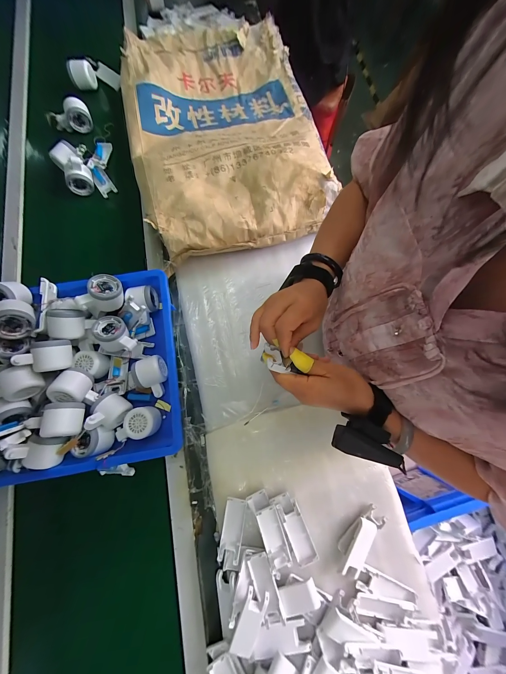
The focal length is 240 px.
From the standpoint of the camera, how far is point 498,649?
1.810ft

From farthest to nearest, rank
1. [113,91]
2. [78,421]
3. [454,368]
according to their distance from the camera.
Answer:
[113,91], [78,421], [454,368]

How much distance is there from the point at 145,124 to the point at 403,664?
1200mm

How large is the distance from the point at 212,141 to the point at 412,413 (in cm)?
67.4

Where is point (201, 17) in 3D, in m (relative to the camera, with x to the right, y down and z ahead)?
(-0.162, -1.005, 0.746)

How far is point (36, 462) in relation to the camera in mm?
409

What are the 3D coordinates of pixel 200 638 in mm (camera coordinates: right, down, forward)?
(-95, 544, 428)

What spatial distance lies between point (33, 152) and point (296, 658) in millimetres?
1258

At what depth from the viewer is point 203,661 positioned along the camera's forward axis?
16.38 inches

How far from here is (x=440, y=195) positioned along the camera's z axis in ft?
0.688

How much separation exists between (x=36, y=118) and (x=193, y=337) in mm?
733

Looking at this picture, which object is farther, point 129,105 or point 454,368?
point 129,105

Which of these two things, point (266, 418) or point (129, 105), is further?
point (129, 105)

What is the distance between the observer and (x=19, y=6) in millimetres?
801

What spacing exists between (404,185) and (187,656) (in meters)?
0.770

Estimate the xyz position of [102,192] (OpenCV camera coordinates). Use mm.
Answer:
(-394, -379, 623)

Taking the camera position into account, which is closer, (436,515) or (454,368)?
(454,368)

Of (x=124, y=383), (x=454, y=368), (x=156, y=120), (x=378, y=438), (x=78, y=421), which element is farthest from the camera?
(x=156, y=120)

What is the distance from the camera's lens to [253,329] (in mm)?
317

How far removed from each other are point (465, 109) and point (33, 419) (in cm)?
67.5

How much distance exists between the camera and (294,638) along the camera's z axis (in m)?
0.395

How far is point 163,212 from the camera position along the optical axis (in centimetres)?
51.7

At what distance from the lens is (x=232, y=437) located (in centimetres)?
48.5
